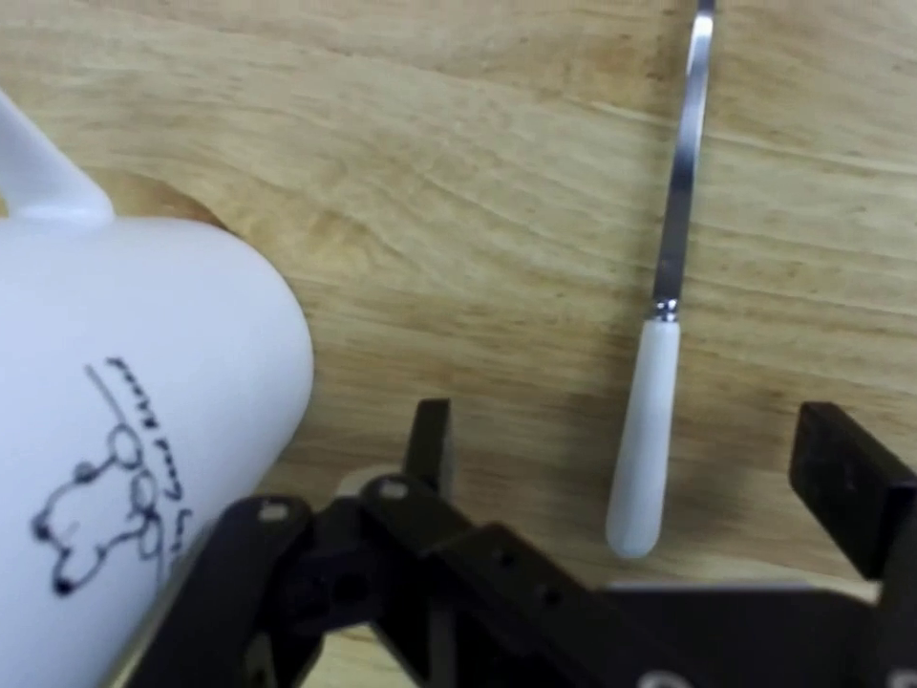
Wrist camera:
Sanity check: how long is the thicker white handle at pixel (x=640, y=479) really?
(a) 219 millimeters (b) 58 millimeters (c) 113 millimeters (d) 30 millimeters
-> b
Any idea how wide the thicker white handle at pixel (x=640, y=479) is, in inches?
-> 0.4 inches.
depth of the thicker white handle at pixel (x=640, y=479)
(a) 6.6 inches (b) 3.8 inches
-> a
